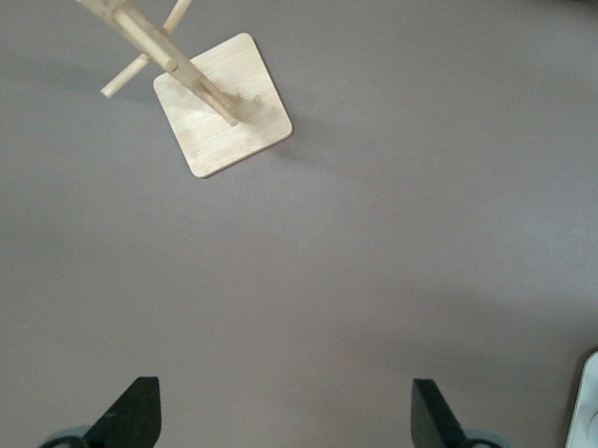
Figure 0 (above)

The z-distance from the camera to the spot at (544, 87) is 22.9 inches.
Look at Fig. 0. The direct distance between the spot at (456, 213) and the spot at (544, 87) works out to 8.2 inches.
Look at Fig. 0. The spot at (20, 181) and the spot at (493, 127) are 28.0 inches apart.
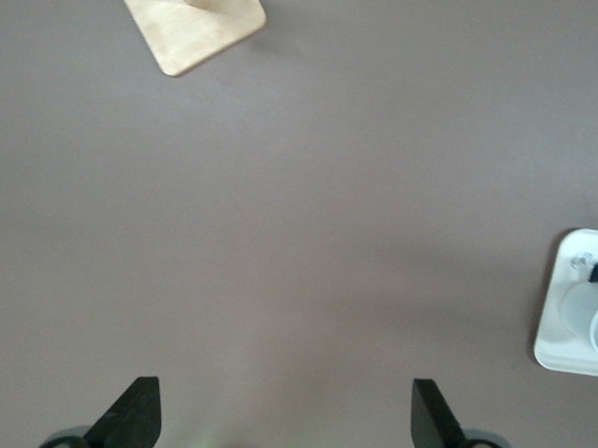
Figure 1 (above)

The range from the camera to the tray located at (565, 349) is 25.0 inches.
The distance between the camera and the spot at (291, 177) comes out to 24.6 inches.
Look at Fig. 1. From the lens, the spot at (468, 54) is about 23.1 inches away.
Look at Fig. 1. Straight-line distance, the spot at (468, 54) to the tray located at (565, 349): 18.3 inches.
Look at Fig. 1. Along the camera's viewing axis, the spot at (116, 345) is 26.6 inches out.
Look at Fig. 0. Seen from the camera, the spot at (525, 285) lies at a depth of 23.1 inches.
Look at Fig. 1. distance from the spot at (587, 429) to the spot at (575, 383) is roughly 3.4 inches
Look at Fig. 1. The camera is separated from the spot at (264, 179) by 24.7 inches.
